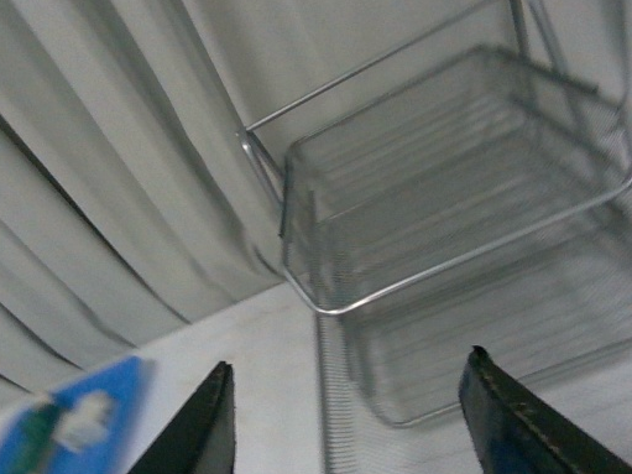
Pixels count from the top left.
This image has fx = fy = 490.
Operator: Depth to the spot at pixel 541,317, please. Report lengths in centimeters.
Robot: 46.5 cm
Operator: At what distance from the camera does the spot at pixel 1,329 appear (centimeters)?
Robot: 78.5 cm
Operator: Which sits closer to the camera, the spot at pixel 241,186 or the spot at pixel 554,328, in this frame?
Robot: the spot at pixel 554,328
Operator: What is the depth value of the spot at pixel 544,417 (centimeters)?
Robot: 7.8 cm
Operator: The spot at pixel 11,374 is it farther from camera than the spot at pixel 435,368? Answer yes or no.
Robot: yes
